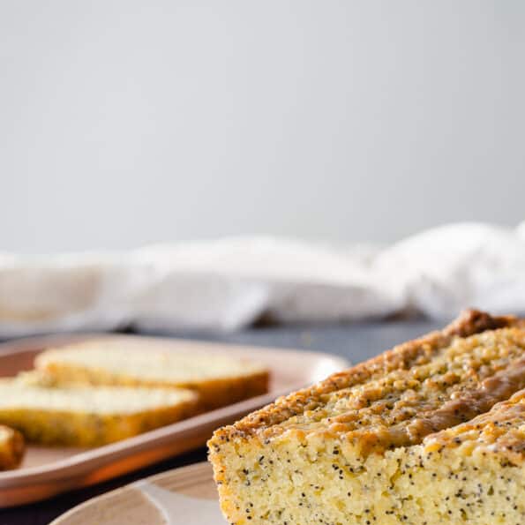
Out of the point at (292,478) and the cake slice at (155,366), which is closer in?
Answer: point at (292,478)
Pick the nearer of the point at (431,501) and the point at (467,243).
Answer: point at (431,501)
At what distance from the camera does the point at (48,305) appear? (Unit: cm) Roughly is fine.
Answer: 91
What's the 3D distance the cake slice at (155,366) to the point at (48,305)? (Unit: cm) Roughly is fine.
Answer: 19
